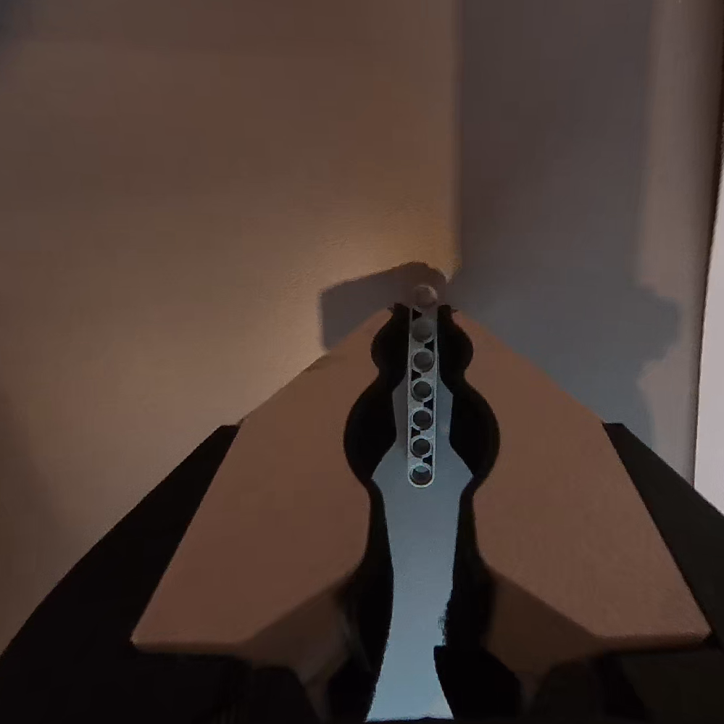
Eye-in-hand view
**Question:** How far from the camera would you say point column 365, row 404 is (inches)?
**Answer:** 4.0 inches.

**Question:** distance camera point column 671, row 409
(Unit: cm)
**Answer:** 15.5 centimeters.

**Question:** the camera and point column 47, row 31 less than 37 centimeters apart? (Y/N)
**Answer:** Y.

